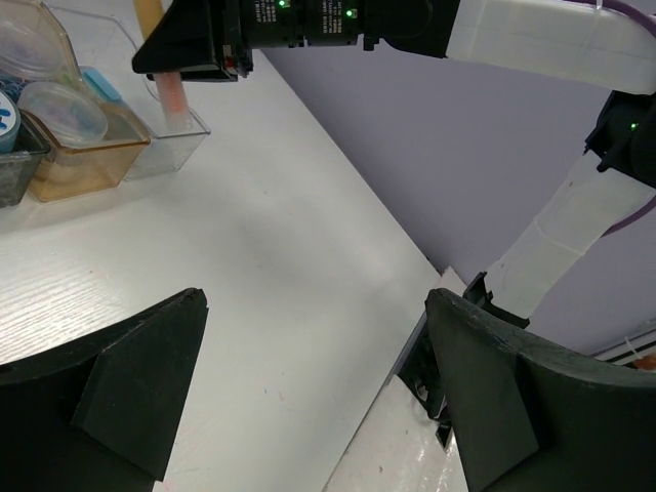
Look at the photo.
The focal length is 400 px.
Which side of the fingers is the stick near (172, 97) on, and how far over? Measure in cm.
Left 13.9cm.

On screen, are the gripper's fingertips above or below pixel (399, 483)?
Above.

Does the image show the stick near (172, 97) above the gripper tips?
Yes.

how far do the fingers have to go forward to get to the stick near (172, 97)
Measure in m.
0.261m.

